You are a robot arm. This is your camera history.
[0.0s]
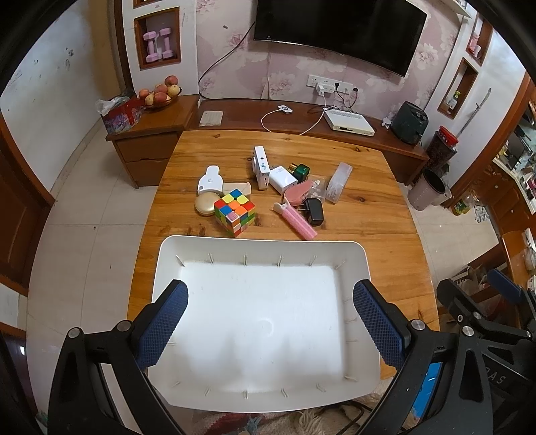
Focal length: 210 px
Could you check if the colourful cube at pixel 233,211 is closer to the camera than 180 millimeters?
No.
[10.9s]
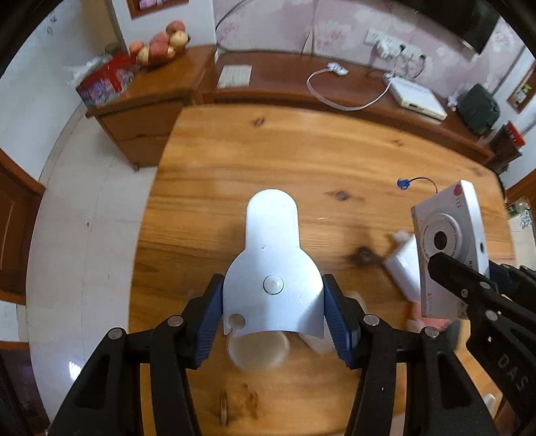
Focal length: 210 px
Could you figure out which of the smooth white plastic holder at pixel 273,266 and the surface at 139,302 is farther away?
surface at 139,302
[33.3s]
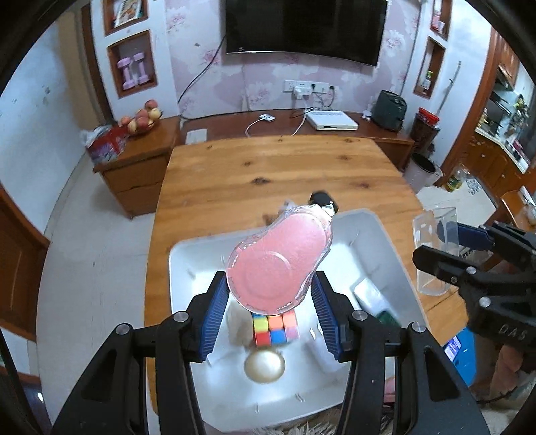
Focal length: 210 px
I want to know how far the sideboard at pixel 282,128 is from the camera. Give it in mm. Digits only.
1162
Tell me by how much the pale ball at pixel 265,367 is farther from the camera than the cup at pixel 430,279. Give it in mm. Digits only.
118
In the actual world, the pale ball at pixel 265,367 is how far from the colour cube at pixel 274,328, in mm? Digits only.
66
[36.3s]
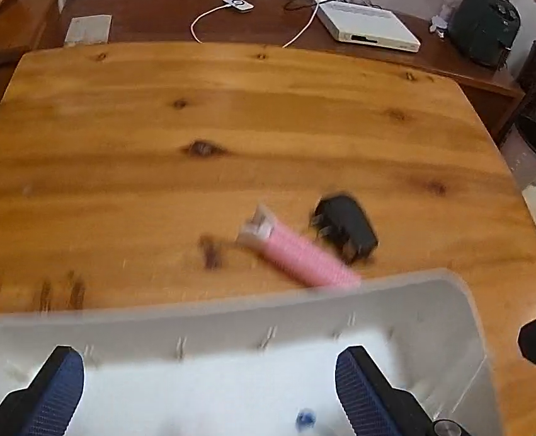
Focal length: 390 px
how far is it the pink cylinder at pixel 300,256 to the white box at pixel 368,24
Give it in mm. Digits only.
1115
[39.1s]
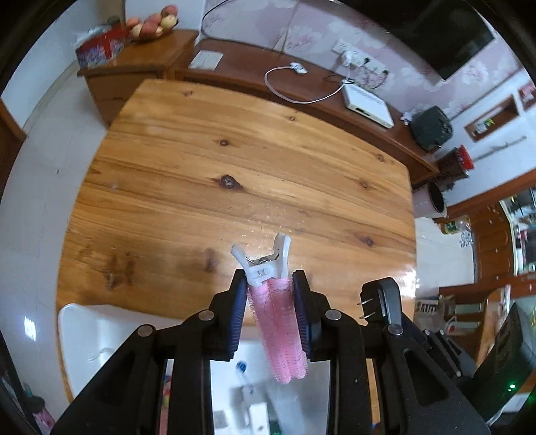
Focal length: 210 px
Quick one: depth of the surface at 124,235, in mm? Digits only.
224
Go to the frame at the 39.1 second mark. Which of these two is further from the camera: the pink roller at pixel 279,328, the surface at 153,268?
surface at 153,268
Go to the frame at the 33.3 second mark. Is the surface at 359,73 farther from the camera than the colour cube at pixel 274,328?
Yes.
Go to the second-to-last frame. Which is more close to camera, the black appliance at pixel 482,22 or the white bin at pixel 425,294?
white bin
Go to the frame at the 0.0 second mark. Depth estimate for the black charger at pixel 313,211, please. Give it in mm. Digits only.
410
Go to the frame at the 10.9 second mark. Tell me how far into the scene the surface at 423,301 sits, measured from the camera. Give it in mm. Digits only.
122
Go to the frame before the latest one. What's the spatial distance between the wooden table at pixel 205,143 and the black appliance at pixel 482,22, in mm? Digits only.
1390
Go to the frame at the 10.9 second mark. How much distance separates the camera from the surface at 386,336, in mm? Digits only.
59
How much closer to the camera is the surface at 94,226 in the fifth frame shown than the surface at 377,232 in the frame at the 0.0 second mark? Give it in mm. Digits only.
220
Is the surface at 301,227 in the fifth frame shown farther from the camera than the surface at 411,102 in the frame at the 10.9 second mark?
No.
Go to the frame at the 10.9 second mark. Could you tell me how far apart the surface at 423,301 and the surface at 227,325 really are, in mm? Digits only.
141
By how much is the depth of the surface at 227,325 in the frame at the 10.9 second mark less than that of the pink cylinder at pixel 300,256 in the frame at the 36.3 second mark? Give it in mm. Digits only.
203
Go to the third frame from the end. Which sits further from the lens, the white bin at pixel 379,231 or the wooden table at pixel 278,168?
wooden table
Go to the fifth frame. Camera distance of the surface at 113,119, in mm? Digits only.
780
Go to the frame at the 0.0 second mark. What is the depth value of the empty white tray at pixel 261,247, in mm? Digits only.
319
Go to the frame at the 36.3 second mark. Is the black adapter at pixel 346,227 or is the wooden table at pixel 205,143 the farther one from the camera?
wooden table
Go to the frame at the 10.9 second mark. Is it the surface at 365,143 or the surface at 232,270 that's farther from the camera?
surface at 365,143
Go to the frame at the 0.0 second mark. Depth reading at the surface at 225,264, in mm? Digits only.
354
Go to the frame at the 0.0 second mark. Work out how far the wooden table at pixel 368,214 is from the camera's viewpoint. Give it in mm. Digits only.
455
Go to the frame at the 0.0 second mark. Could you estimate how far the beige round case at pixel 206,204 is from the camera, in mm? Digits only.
398
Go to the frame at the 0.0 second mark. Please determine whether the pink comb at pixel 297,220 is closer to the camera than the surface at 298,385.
No.
